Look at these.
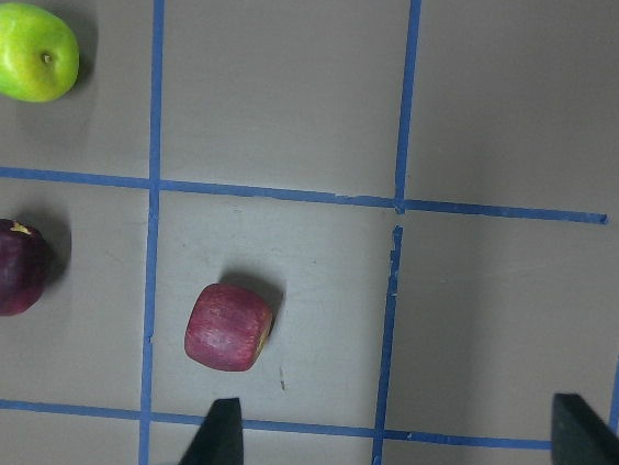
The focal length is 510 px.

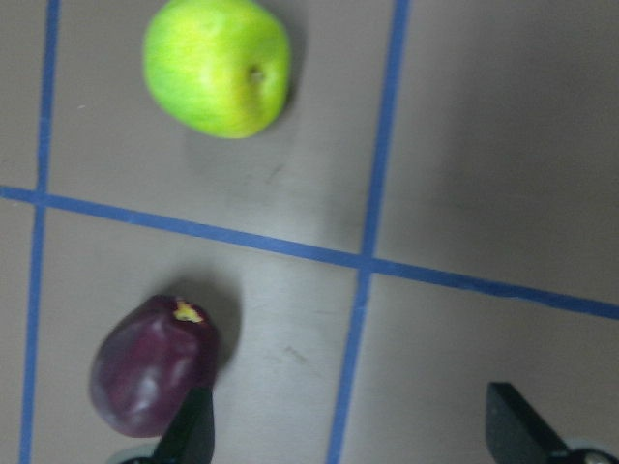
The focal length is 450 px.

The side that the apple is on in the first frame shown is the left.
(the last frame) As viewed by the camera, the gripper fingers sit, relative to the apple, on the right.
